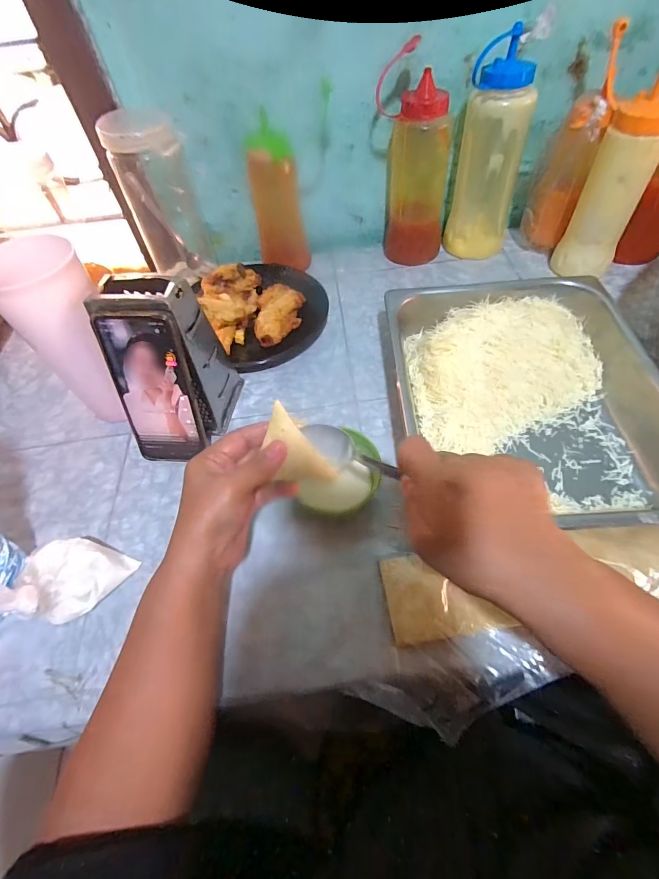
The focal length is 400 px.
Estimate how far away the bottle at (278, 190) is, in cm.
58.9
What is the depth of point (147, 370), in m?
0.395
